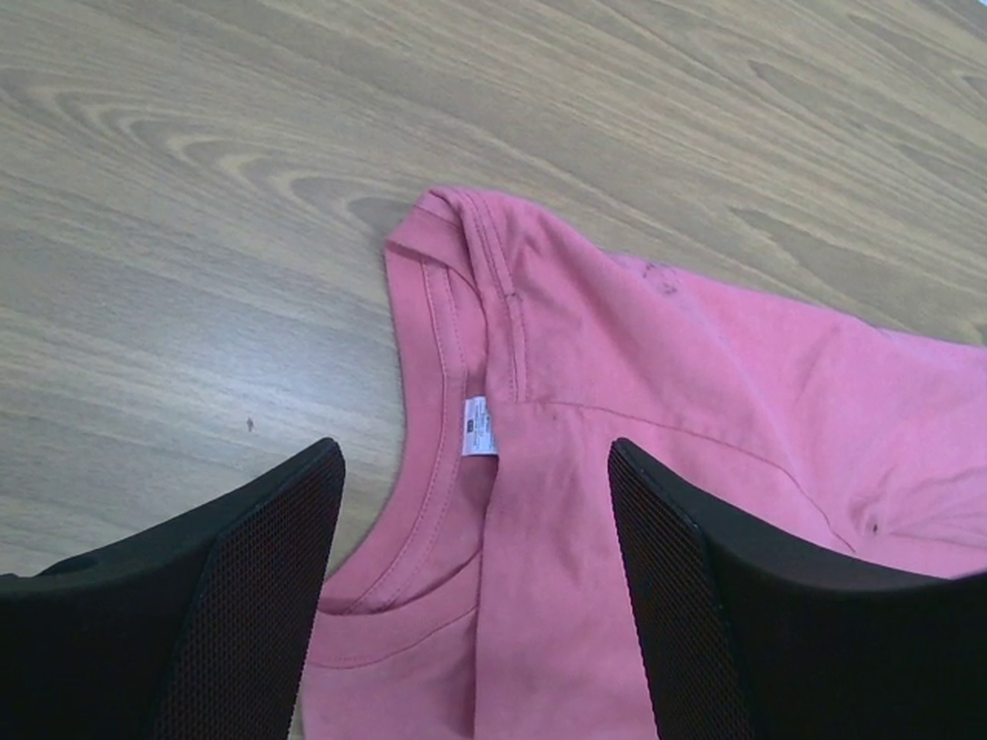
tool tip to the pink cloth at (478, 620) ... 14.3 centimeters
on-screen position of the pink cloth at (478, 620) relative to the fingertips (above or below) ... below
